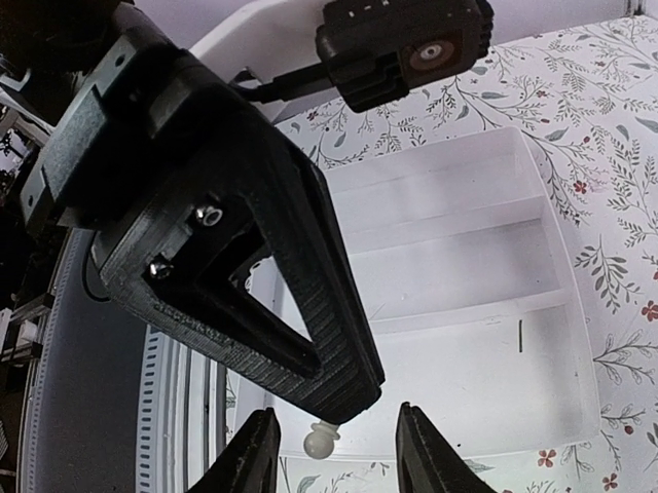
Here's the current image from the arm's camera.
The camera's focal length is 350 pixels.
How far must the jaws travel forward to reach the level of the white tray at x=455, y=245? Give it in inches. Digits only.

7.7

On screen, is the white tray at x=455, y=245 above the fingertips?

yes

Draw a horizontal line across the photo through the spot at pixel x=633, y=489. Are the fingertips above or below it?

above

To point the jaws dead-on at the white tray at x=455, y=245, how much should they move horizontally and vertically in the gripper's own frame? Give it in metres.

right 0.107; down 0.036

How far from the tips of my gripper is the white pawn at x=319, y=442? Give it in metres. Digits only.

0.012

